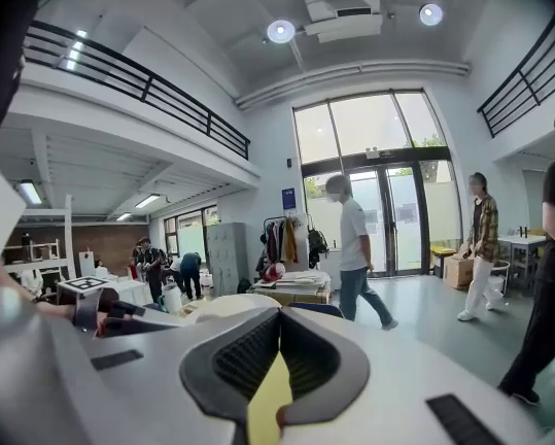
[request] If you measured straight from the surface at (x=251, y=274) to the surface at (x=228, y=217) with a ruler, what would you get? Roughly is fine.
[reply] In the real scene, the surface at (x=251, y=274) and the surface at (x=228, y=217) are separated by 5 feet, point to point.
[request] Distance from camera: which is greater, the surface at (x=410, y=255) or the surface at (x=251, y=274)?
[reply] Of the pair the surface at (x=410, y=255) and the surface at (x=251, y=274), the one farther out is the surface at (x=251, y=274).
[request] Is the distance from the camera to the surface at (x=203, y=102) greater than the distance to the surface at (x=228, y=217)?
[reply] no
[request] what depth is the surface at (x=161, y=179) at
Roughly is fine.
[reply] The surface at (x=161, y=179) appears at a camera distance of 10 feet.
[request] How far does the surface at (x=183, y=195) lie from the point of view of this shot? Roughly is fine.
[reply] Relative to the camera, the surface at (x=183, y=195) sits at a depth of 14 feet.
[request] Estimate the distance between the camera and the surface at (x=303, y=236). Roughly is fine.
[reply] By my estimate, the surface at (x=303, y=236) is 10 feet from the camera.
